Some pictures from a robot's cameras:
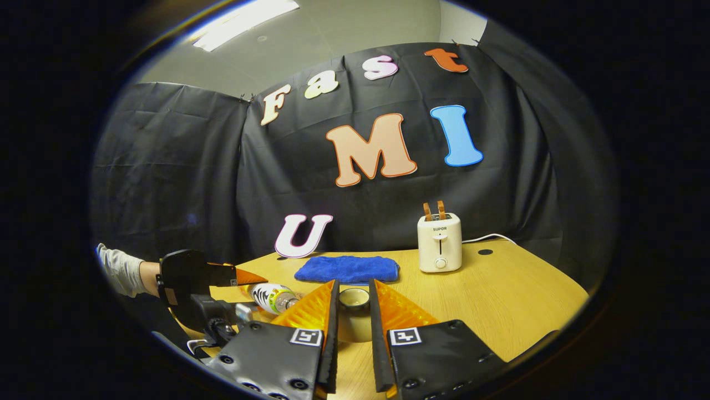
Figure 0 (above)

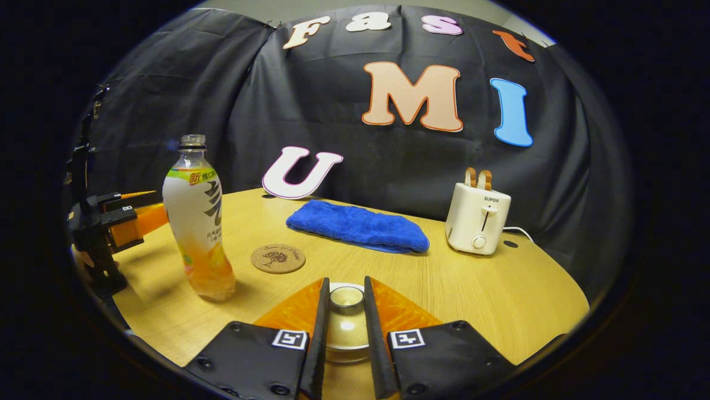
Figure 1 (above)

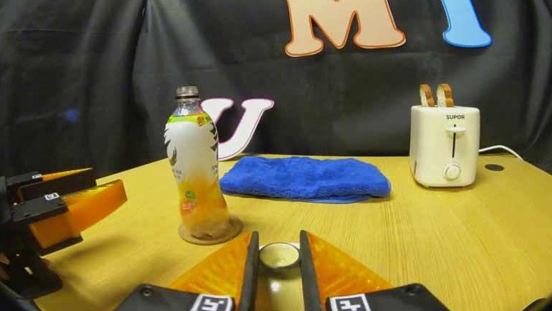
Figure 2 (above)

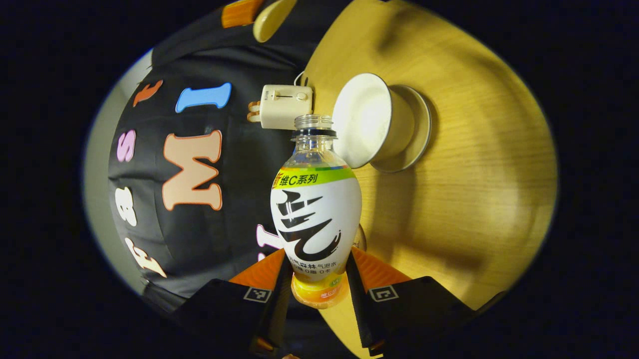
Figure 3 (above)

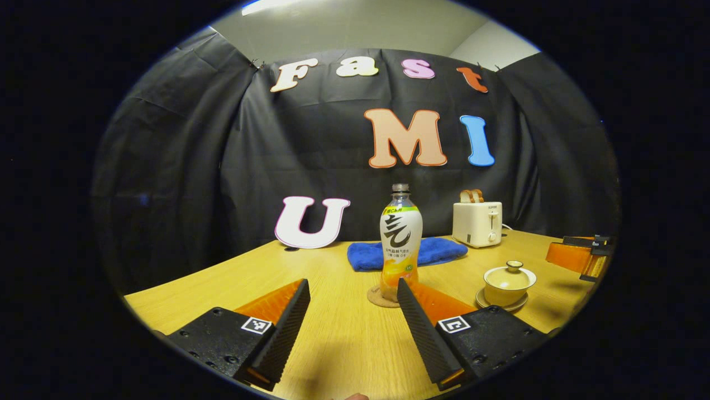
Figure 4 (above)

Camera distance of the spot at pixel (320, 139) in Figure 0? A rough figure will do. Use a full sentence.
From the lens, the spot at pixel (320, 139) in Figure 0 is about 0.89 m away.
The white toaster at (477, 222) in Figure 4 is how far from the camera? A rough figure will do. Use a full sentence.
The range from the camera to the white toaster at (477, 222) in Figure 4 is 0.45 m.
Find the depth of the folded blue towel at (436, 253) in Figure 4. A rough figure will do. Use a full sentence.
The range from the camera to the folded blue towel at (436, 253) in Figure 4 is 0.39 m.
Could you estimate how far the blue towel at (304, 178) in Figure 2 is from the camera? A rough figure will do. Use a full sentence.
The z-distance from the camera to the blue towel at (304, 178) in Figure 2 is 0.44 m.
